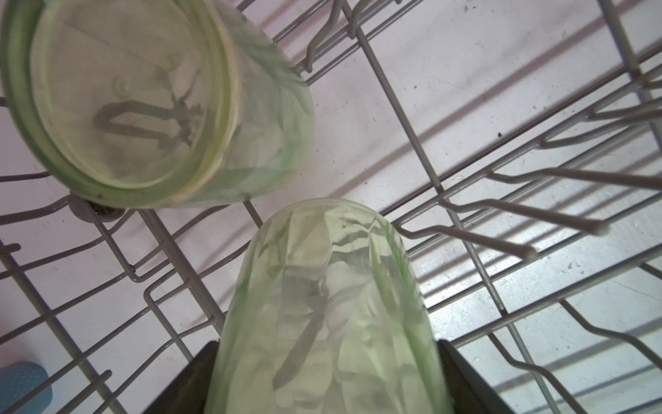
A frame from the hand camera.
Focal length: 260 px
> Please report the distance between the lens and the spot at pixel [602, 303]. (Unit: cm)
18.9 cm.
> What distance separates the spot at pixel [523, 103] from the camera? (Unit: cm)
17.3 cm.
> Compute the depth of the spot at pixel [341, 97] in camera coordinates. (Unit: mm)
185 mm.
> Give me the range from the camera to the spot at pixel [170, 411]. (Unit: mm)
63 mm.
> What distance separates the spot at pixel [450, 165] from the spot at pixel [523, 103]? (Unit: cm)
5.7 cm.
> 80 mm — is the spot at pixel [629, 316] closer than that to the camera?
No.
